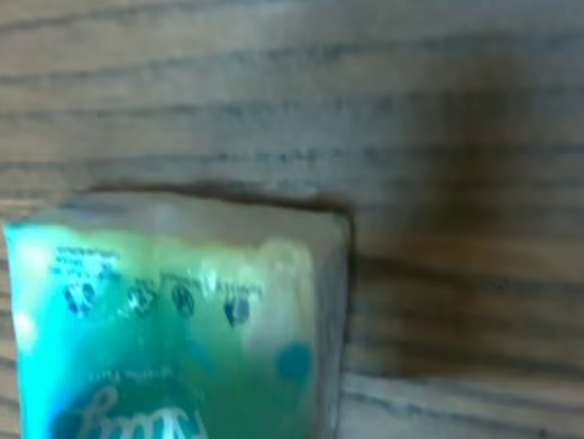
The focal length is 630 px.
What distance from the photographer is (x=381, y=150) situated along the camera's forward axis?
10.6 cm

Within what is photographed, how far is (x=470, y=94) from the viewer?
10.2cm

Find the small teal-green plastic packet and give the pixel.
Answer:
(179, 414)

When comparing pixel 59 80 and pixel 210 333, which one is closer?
pixel 210 333

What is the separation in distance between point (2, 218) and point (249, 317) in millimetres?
66

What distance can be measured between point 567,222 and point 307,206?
0.134 feet

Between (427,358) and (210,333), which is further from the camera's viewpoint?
(427,358)

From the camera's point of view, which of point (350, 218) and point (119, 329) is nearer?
point (119, 329)

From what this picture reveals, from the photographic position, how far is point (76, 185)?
0.378 feet

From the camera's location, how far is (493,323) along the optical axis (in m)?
0.109

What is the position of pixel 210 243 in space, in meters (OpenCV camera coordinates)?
(-0.011, 0.003, 0.081)

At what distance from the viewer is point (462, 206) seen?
106mm

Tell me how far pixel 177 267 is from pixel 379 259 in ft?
0.136

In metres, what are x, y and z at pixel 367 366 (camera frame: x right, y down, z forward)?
(0.013, 0.026, 0.114)

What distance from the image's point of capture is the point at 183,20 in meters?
0.106

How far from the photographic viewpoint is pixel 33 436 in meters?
0.086

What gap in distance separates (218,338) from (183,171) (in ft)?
0.131

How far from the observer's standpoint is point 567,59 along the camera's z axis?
9.9 cm
